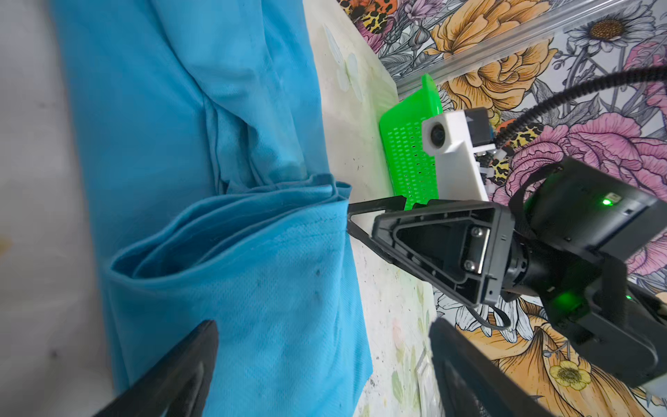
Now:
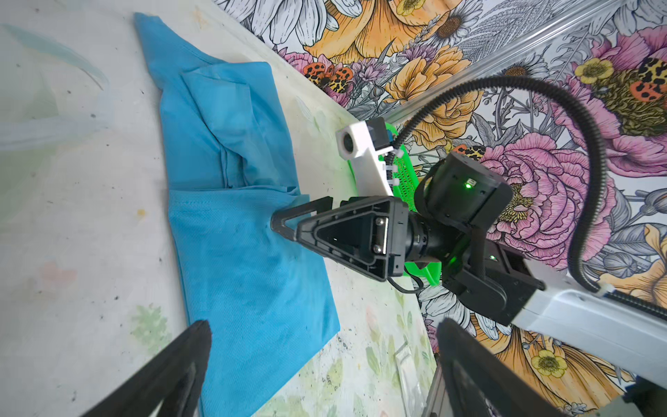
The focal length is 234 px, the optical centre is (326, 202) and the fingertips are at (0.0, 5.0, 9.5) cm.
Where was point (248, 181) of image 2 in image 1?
[258, 171]
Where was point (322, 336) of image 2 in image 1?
[353, 396]
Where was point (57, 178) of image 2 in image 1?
out of view
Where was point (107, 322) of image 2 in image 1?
out of view
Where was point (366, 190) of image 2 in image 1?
[452, 192]
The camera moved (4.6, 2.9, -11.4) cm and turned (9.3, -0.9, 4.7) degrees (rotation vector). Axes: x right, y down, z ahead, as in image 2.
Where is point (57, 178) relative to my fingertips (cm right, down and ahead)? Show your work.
In image 1: out of view, so can't triangulate
Depth ≈ 15.6 cm
Right of the camera = (x - centre x) × depth / focal length = (57 - 326) × 15.6 / 234 = -17.9 cm
Down from the camera = (y - centre y) × depth / focal length = (178 - 202) × 15.6 / 234 = -1.6 cm
From the fingertips = (right, down, depth) - fingertips = (-17.9, -1.6, 15.6) - (0.0, 5.0, 9.5) = (-17.9, -6.6, 6.1) cm
Between the fingers? no
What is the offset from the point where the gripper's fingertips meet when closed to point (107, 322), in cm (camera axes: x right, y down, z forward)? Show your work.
In image 1: out of view, so can't triangulate
Depth ≈ 15.3 cm
Right of the camera ≈ -14.3 cm
Down from the camera ≈ 7.4 cm
From the fingertips = (right, down, depth) - fingertips = (-14.3, 7.4, 15.3) - (0.0, 5.0, 9.5) = (-14.3, 2.4, 5.8) cm
Between the fingers? no
